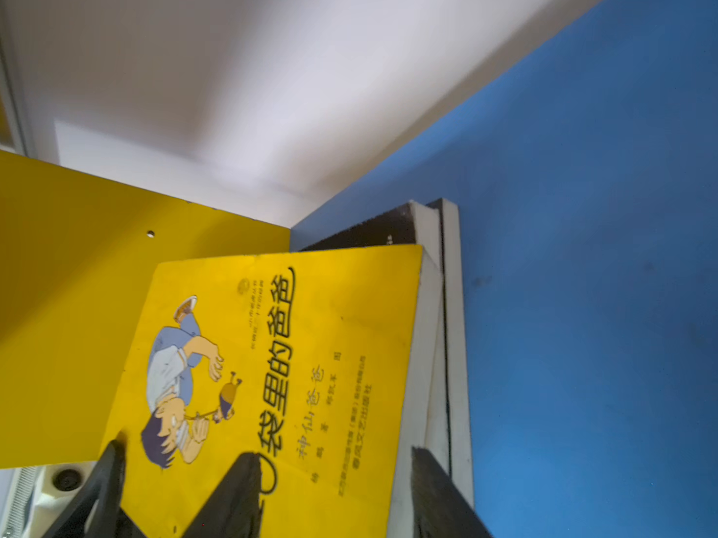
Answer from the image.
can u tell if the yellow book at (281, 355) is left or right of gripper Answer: Left.
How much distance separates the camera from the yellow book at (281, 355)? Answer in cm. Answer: 14 cm.
